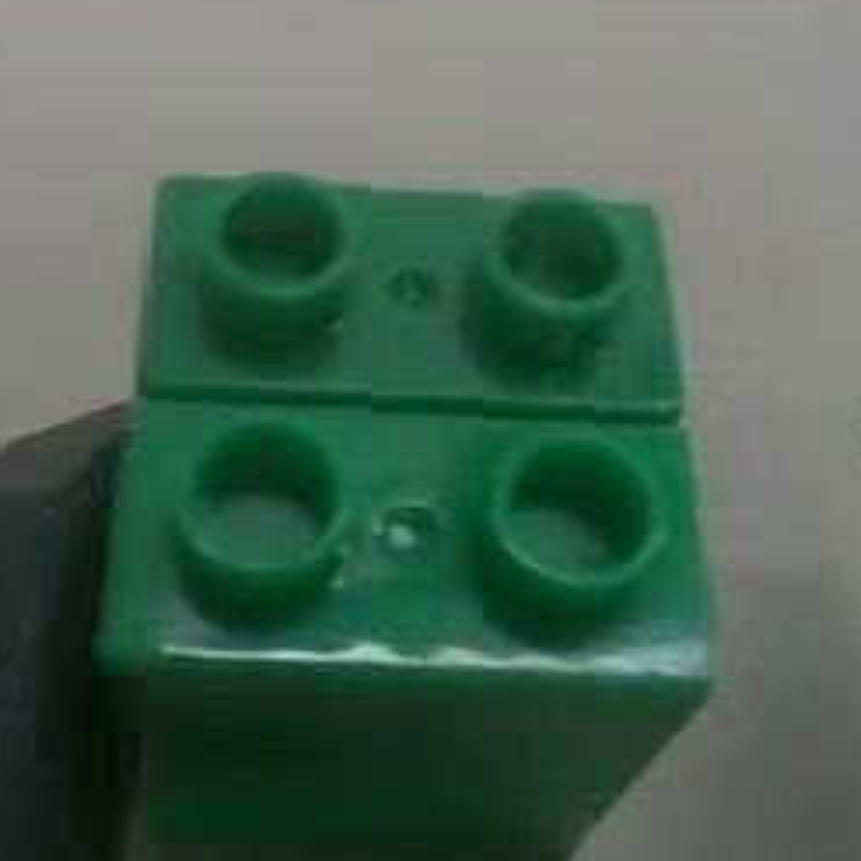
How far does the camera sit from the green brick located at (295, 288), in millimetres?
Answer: Approx. 81 mm
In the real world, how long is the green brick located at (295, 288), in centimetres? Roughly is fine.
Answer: Approx. 3 cm
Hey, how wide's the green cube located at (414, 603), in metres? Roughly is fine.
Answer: Approx. 0.03 m
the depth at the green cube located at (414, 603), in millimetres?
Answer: Approx. 75 mm
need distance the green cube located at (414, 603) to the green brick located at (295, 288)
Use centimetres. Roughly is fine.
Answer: Approx. 2 cm
